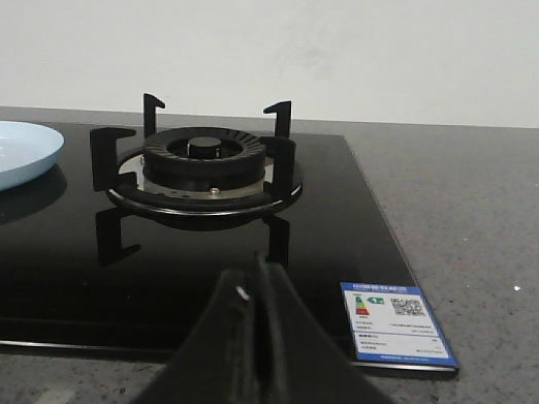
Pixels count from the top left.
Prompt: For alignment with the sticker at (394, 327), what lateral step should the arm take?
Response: right: 7.4 centimetres

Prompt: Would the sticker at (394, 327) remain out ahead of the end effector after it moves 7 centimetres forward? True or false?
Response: true

